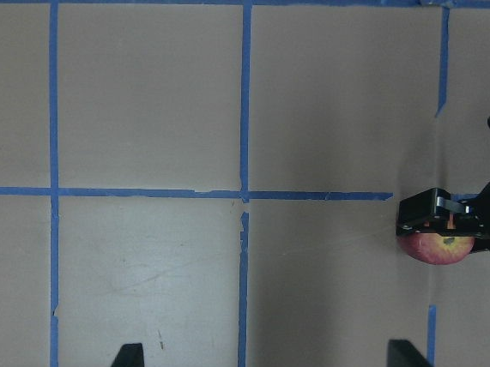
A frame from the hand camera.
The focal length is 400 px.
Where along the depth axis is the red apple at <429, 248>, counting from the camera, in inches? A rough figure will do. approx. 17 inches
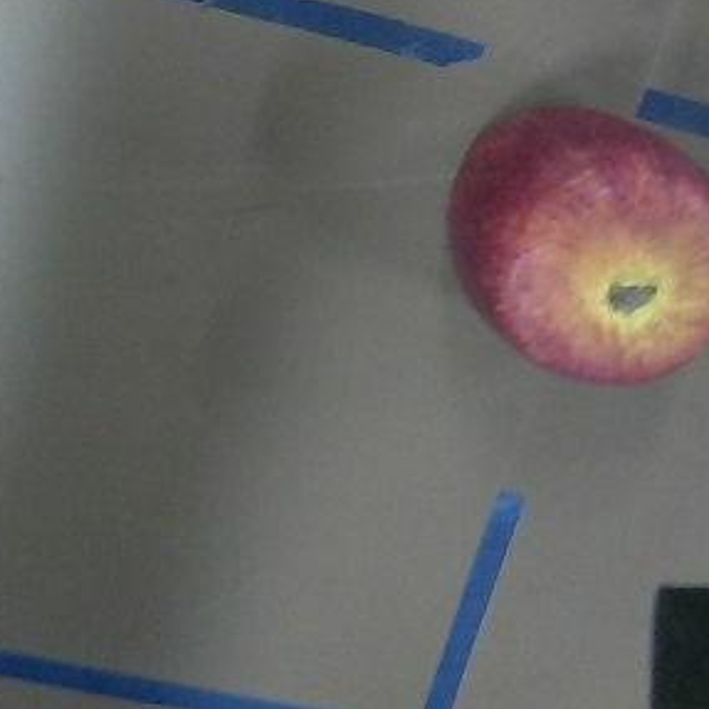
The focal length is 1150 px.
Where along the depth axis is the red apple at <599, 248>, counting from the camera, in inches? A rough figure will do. approx. 12 inches
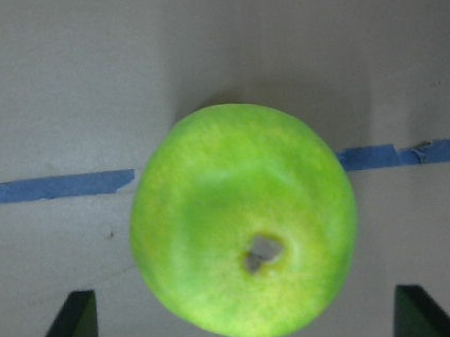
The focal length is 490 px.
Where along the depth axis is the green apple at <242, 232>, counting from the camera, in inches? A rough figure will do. approx. 6 inches
